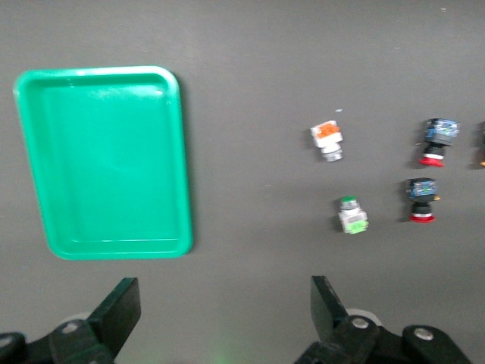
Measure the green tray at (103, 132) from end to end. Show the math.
True size ≈ 33.1 cm
Edge pixels: (95, 68), (110, 259)
Size in pixels = √((110 - 95)² + (259 - 68)²) = 192 px
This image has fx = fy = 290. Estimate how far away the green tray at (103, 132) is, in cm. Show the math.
Depth = focal length × true size / size in pixels = 290 × 33.1 / 192 = 50.0 cm
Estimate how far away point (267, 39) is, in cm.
47.2
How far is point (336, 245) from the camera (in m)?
0.559
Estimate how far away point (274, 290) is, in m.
0.584
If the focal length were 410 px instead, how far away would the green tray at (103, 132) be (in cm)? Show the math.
Depth = focal length × true size / size in pixels = 410 × 33.1 / 192 = 70.7 cm
